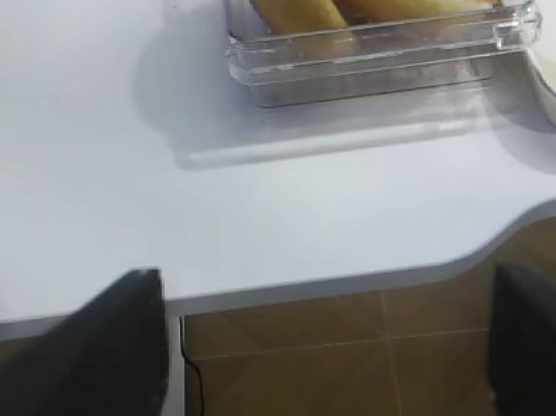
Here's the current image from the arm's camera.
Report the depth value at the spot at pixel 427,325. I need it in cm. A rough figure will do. Roughly 108 cm
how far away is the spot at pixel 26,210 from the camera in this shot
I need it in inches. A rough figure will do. Roughly 13 in
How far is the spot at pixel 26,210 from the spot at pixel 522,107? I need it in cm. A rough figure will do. Roughly 24 cm
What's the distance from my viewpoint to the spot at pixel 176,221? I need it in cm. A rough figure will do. Roughly 32 cm
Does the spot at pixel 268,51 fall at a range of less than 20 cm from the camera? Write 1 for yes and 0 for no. 0
